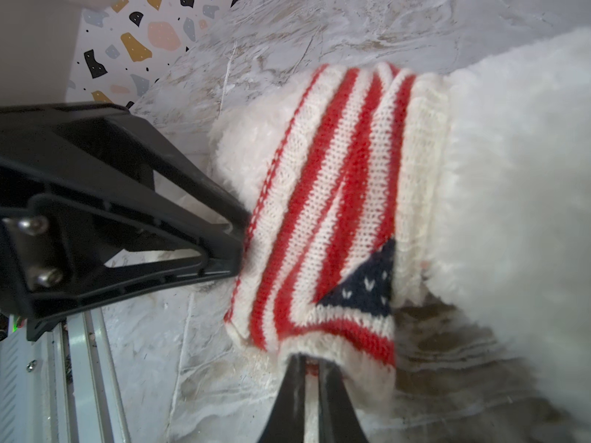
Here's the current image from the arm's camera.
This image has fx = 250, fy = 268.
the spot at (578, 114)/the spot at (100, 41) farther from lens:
The spot at (100, 41).
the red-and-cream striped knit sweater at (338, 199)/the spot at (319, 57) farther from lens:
The spot at (319, 57).
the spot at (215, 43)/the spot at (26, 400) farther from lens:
The spot at (215, 43).
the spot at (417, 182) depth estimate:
0.080 m.
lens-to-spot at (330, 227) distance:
0.089 m.
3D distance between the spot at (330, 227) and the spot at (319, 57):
0.292 m.
